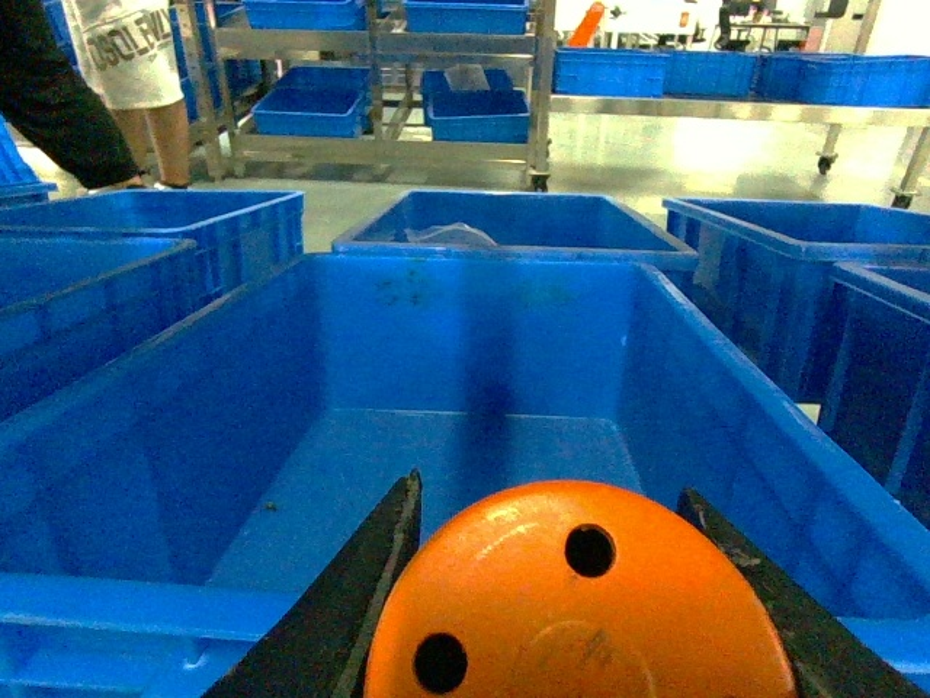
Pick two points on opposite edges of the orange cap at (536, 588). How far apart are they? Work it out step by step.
Physical size ≈ 4.0 cm
Edge pixels: (394, 588), (750, 588)
Apparent size = 750 - 394 = 356 px
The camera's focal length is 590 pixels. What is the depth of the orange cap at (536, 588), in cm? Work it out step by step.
Distance from the camera = focal length × physical size / apparent size = 590 × 4.0 / 356 = 6.6 cm
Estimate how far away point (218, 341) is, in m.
0.371
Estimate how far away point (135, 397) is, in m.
0.287
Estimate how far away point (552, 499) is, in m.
0.069
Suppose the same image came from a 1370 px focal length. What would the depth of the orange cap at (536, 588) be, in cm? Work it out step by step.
Distance from the camera = focal length × physical size / apparent size = 1370 × 4.0 / 356 = 15.4 cm
